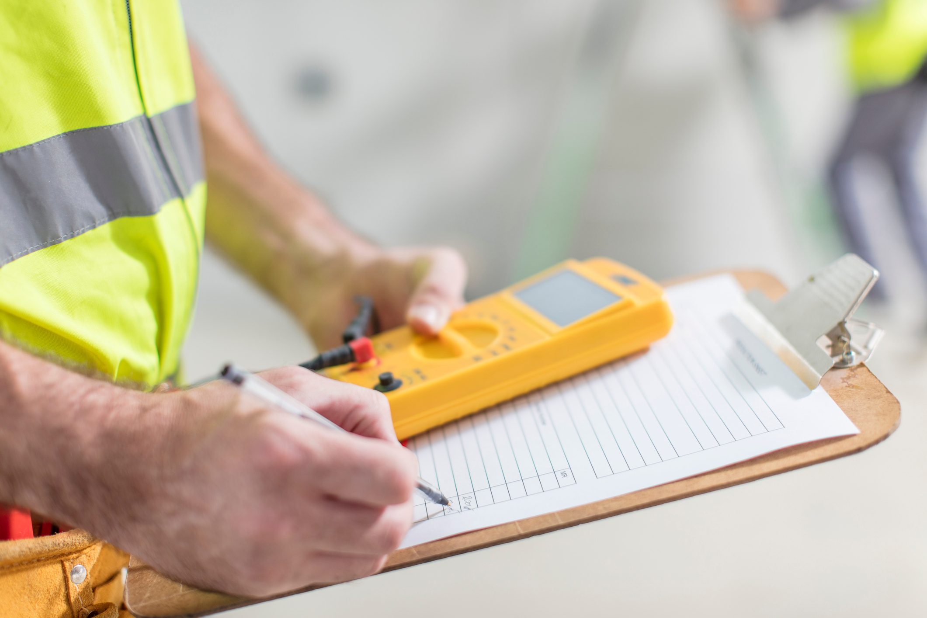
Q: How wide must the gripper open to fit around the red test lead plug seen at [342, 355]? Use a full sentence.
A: The width of the red test lead plug seen at [342, 355] is 10 mm.
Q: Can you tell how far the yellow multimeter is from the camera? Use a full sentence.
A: Measured from the camera, the yellow multimeter is 419 mm away.
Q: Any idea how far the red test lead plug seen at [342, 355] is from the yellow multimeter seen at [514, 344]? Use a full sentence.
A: The distance separating the red test lead plug seen at [342, 355] and the yellow multimeter seen at [514, 344] is roughly 93 mm.
